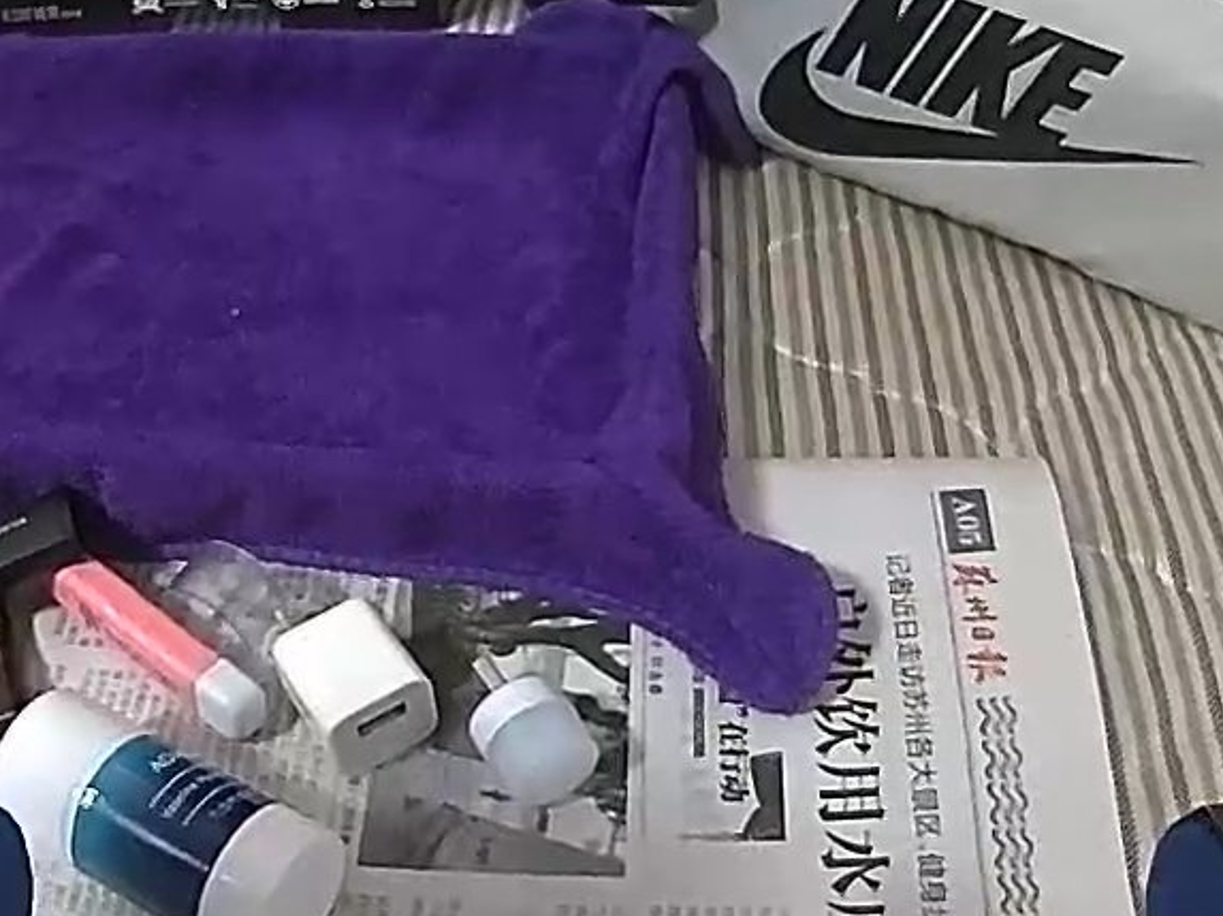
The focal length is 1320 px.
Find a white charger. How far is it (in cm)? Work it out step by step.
Location: (357, 682)
Endpoints: (311, 618), (403, 756)
Size in pixels = sqrt((403 - 311)^2 + (756 - 618)^2) = 166 px
Actual size ≈ 3.9 cm
Depth = focal length * actual size / size in pixels = 1320 * 3.9 / 166 = 31.0 cm
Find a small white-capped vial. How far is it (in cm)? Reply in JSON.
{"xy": [528, 724], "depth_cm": 28.4}
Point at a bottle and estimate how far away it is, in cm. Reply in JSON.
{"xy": [171, 831], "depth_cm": 24.9}
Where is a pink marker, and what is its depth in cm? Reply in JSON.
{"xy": [161, 639], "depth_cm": 30.5}
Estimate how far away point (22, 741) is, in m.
0.262
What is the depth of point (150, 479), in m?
0.318
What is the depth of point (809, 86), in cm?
42.1
